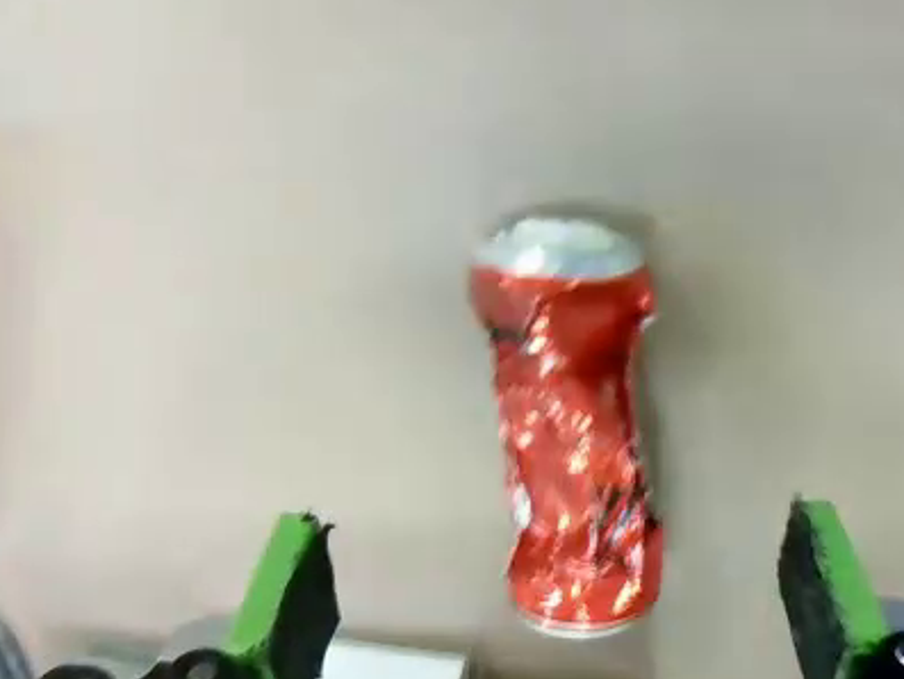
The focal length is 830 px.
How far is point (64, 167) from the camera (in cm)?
28.4
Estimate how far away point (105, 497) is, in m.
0.320
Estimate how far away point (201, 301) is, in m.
0.290
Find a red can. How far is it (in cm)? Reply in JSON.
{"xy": [568, 424], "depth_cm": 24.0}
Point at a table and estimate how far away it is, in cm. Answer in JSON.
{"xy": [263, 90], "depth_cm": 26.7}
